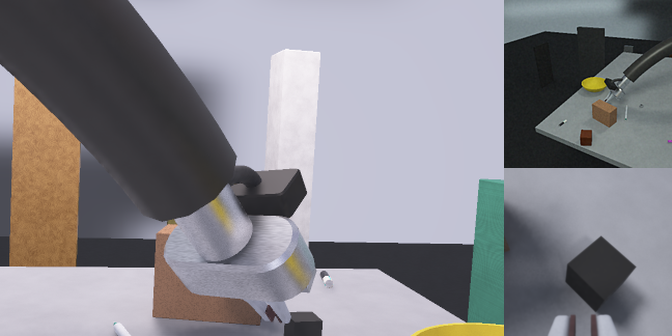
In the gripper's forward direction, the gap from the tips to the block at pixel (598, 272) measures 2.0cm.
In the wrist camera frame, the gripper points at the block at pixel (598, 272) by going up.
